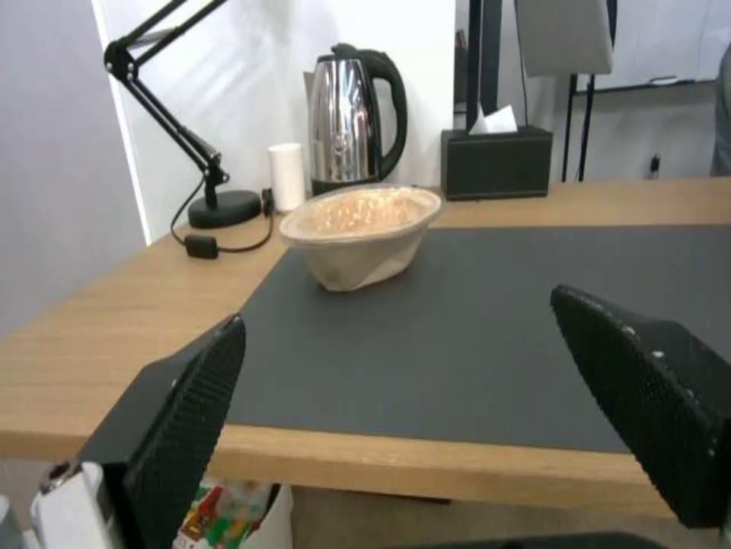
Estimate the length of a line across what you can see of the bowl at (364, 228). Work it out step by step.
True span ≈ 12.9 cm
Edge pixels: (351, 188), (382, 280)
Apparent span = √((382 - 351)² + (280 - 188)²) = 97 px
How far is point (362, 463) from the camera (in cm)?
22.5
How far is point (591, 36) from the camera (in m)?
1.507
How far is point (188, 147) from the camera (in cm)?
70.3
